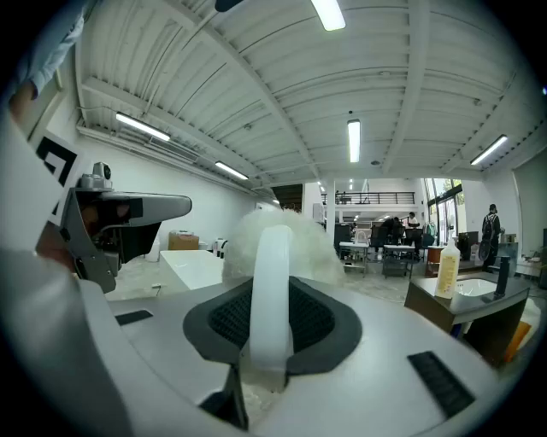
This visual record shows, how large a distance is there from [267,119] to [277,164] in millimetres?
1717

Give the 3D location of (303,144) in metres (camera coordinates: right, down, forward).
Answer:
(0.617, -1.512, 2.573)

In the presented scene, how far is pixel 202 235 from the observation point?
4114 millimetres

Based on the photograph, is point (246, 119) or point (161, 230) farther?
point (161, 230)

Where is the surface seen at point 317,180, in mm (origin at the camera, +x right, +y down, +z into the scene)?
(1338, -1063, 3917)

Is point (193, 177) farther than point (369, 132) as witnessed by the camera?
Yes

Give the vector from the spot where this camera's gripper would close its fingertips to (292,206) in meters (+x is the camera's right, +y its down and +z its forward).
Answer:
(0.760, -0.352, 5.468)

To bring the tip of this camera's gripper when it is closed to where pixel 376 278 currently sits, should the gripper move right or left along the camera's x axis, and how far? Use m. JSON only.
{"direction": "right", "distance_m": 2.450}

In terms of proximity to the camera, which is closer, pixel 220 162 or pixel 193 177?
pixel 220 162

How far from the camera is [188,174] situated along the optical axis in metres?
3.600

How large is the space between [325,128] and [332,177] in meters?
1.868

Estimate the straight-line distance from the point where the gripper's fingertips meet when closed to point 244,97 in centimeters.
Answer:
235.7

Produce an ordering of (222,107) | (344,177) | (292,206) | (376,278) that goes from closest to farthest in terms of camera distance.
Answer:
(222,107) < (376,278) < (344,177) < (292,206)

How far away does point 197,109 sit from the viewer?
5.483 ft

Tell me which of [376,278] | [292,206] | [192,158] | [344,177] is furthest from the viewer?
[292,206]

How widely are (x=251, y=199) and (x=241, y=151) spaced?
3179mm

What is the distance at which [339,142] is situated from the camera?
93.33 inches

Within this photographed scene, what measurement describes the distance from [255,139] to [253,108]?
84.9cm

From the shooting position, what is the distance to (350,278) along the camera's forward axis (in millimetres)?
2583

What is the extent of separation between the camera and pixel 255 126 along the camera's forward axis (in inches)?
86.55

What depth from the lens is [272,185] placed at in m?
4.778

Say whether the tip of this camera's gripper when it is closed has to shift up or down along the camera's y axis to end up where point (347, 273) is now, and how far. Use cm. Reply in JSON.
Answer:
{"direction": "down", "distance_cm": 152.9}

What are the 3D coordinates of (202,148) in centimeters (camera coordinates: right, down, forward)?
(-195.5, -173.0, 293.5)

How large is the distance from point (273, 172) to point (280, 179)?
1.321 ft

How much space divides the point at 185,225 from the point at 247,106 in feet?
12.299

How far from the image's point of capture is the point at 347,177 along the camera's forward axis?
136.64 inches

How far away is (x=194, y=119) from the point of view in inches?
75.20
